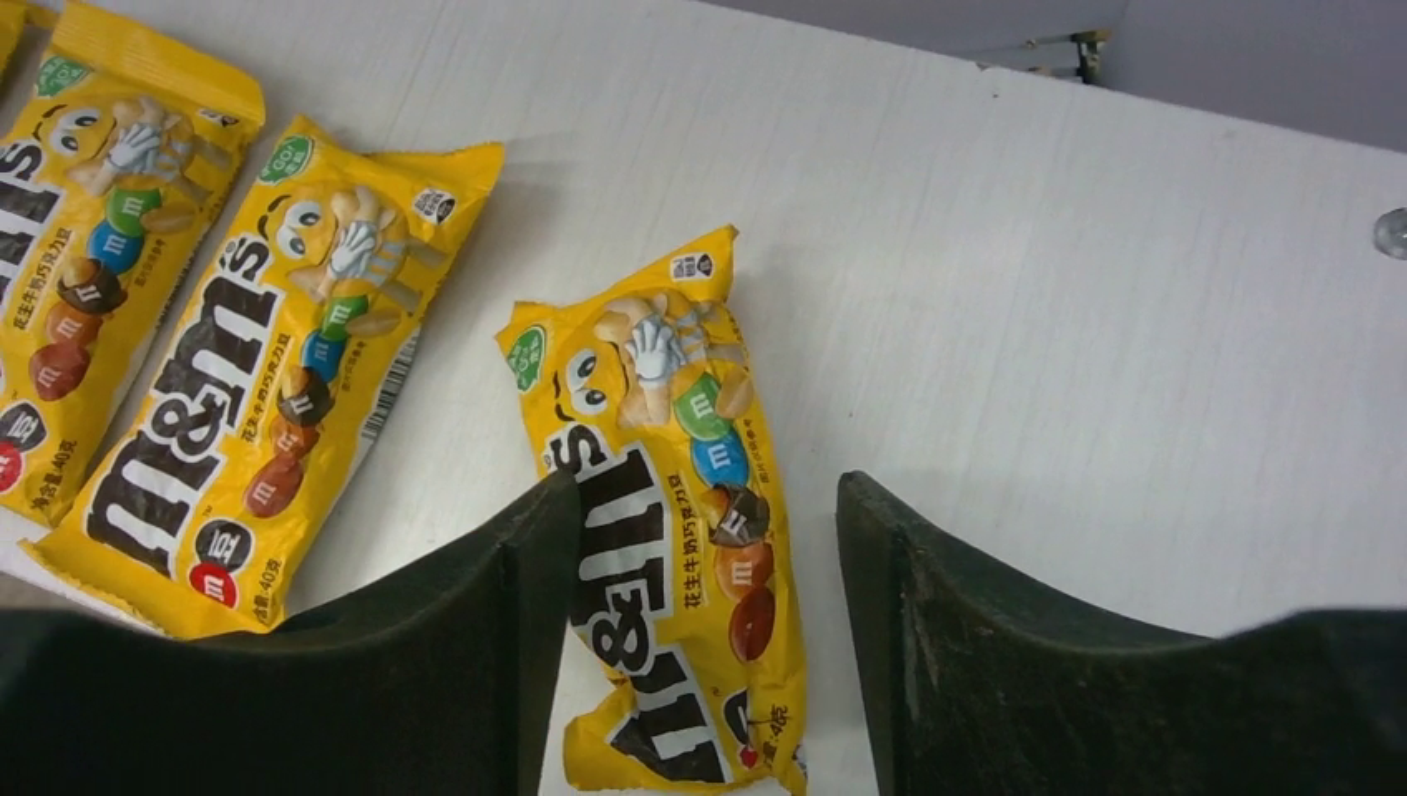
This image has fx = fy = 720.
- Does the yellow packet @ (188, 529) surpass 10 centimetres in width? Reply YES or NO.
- NO
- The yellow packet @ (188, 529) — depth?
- Roughly 15.9 centimetres from the viewpoint.
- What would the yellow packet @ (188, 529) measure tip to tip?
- Roughly 12.6 centimetres at its longest.
